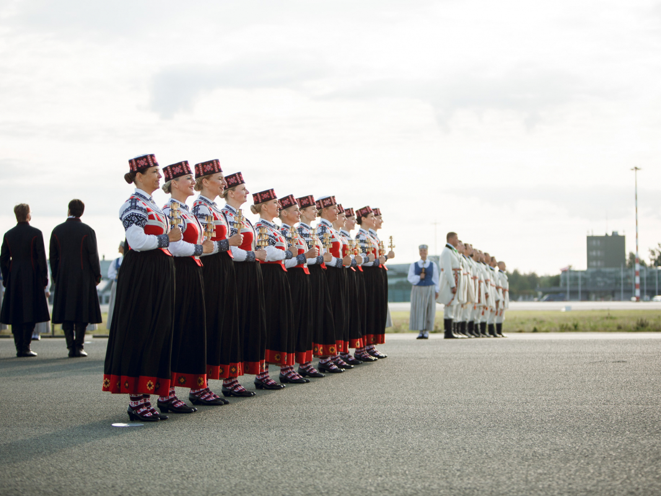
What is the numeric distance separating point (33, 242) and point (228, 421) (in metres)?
7.95

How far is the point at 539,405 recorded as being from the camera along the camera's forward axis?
22.5 ft

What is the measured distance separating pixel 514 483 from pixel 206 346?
154 inches

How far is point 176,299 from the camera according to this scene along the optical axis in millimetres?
6997

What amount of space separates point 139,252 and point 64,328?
22.3 ft

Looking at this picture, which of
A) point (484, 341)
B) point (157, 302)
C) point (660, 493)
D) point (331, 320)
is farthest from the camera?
point (484, 341)

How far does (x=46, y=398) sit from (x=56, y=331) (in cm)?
1505

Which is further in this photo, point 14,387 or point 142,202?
point 14,387

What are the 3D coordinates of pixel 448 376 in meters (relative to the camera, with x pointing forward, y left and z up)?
(9.29, -1.43, -1.56)

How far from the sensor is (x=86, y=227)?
41.1 feet

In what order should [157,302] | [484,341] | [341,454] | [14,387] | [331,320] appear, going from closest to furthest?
[341,454] < [157,302] < [14,387] < [331,320] < [484,341]

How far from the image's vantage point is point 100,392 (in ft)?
27.1

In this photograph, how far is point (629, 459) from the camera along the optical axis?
4592mm

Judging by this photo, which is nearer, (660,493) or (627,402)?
(660,493)

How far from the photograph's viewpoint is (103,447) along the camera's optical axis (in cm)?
527

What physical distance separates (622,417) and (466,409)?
4.20 ft

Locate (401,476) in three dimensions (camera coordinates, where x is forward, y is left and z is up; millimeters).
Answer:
(4303, -400, -1283)

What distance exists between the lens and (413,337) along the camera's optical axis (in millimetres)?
19300

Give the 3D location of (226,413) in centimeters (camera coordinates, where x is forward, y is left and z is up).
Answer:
(683, 92, -147)

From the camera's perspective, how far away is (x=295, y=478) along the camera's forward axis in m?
4.31

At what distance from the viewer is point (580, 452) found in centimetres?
484

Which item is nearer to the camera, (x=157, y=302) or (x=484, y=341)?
(x=157, y=302)

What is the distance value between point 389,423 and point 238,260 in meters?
2.77
